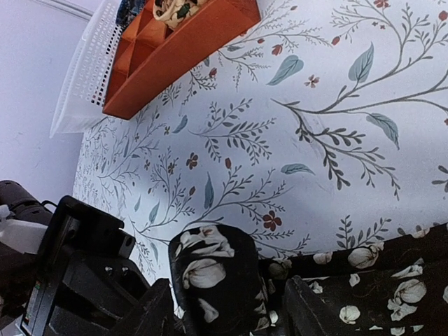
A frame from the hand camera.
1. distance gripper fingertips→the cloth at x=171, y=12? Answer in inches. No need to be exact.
9 inches
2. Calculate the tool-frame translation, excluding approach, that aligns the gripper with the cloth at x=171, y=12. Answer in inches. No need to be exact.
left by 2 inches / up by 5 inches
